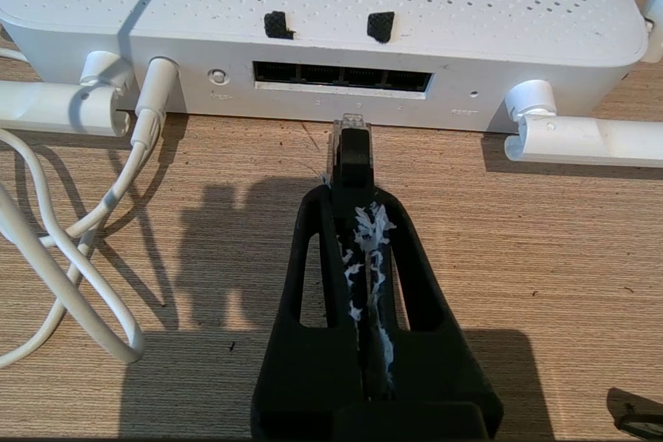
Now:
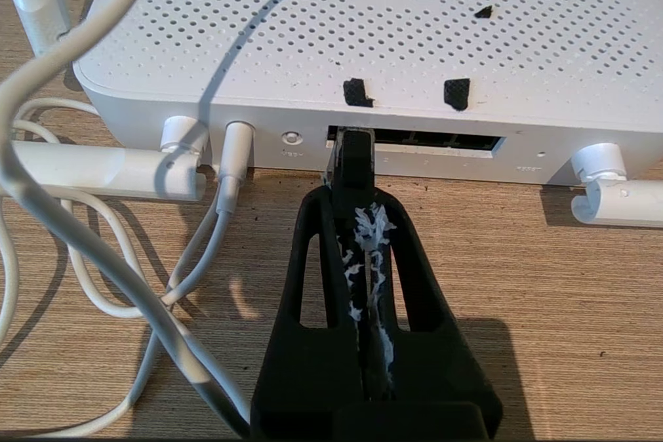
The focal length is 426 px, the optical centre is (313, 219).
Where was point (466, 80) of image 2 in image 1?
[390, 14]
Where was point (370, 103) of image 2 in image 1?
[291, 35]
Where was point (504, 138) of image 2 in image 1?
[433, 75]
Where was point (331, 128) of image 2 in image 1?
[256, 65]
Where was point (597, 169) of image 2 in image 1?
[527, 105]
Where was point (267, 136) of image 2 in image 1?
[192, 74]
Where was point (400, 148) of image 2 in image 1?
[330, 89]
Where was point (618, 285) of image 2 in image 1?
[554, 228]
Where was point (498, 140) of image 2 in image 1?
[428, 78]
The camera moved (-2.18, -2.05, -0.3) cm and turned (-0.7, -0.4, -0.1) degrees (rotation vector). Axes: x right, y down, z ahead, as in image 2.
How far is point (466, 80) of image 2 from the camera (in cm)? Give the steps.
Same point in image 1: (390, 14)
Lens distortion: small
Without the rotation = (390, 14) rotated by (0.7, 0.4, 0.1) degrees = (394, 7)
Disparity in y = 7 − 80 = -73 px
Pixels from centre = 7 − 219 = -212 px
Depth = (focal length × move down − pixels from centre × move ahead) ÷ disparity = (426 × (-2.05) − (-212) × (-0.3)) ÷ (-73) = (-873.3 − 63.6) ÷ (-73) = -936.9 ÷ (-73) = 12.8 cm
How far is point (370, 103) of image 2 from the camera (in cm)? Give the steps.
Same point in image 1: (291, 35)
Lens distortion: small
Without the rotation = (291, 35) rotated by (0.7, 0.4, 0.1) degrees = (294, 29)
Disparity in x = 294 − 370 = -76 px
Pixels from centre = 294 − 313 = -19 px
Depth = (focal length × move right − pixels from centre × move ahead) ÷ disparity = (426 × (-2.18) − (-19) × (-0.3)) ÷ (-76) = (-928.68 − 5.7) ÷ (-76) = -934.38 ÷ (-76) = 12.3 cm
